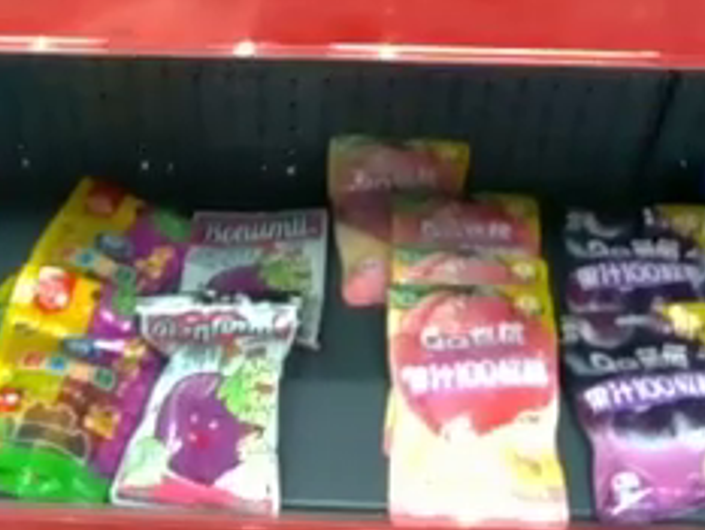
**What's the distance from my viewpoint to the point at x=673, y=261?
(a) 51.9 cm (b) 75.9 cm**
(b)

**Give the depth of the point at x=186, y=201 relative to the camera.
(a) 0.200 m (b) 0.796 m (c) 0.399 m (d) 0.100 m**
(b)

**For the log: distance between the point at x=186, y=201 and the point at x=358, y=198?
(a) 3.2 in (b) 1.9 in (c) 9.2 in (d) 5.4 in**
(d)

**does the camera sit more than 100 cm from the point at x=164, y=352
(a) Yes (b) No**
(b)

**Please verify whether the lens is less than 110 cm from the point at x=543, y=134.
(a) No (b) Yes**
(b)

